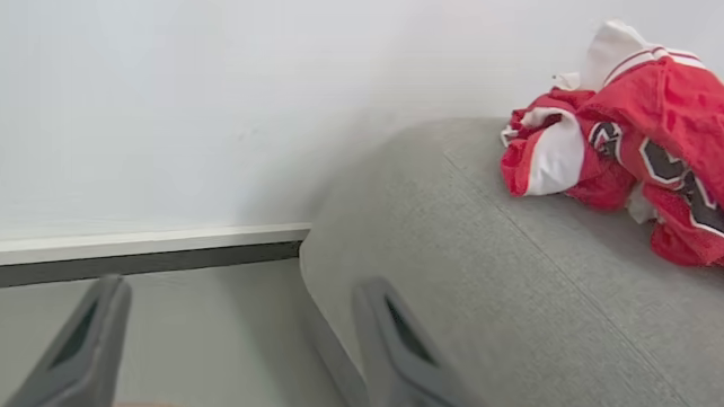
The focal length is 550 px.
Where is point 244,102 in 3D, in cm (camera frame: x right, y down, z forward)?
(-12.6, -11.1, 59.7)

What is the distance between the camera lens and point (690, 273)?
504mm

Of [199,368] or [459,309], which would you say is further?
[199,368]

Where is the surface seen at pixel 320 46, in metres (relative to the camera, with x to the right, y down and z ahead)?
(-0.045, -0.166, 0.608)

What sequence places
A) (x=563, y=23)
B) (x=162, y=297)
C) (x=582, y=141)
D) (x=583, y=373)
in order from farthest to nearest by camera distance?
(x=563, y=23)
(x=162, y=297)
(x=582, y=141)
(x=583, y=373)

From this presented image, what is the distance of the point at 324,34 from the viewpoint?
0.60m

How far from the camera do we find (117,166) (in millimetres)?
551

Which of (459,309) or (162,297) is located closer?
(459,309)

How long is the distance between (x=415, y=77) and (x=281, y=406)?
434 millimetres

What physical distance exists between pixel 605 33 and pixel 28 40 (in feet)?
1.59

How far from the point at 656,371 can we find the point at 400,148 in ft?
0.94

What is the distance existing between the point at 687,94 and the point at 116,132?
486mm

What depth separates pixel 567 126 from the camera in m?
0.50

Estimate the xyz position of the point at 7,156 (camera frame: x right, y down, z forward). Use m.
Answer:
(-0.330, -0.048, 0.467)

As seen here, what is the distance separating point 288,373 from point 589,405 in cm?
35.4

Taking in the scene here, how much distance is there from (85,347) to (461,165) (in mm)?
494

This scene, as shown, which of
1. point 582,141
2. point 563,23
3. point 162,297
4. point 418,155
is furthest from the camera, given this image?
point 563,23

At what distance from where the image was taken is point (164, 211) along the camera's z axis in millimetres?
637

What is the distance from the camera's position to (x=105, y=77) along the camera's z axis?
479mm

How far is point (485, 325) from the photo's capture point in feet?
1.60

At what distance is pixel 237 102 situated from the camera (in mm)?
591

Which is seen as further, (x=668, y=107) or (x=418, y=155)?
(x=418, y=155)

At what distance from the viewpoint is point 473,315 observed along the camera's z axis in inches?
19.51
